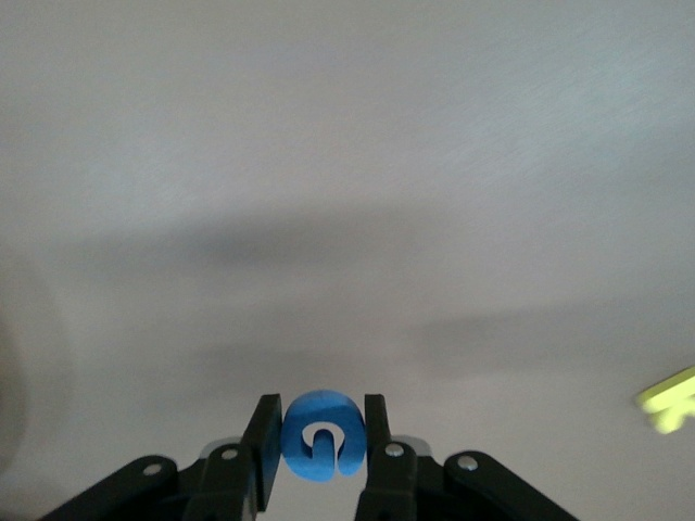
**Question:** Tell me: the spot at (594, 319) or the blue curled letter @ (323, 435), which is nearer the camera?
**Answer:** the blue curled letter @ (323, 435)

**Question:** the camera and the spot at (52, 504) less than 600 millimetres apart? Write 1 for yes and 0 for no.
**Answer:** 1

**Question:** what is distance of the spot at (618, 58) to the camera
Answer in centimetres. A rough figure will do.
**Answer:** 19 centimetres

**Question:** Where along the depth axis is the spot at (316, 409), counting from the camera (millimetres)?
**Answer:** 141 millimetres

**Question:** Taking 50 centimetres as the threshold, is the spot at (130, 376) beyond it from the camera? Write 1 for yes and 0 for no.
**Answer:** 0

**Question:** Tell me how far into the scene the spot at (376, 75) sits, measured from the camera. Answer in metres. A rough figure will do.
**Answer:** 0.21 metres

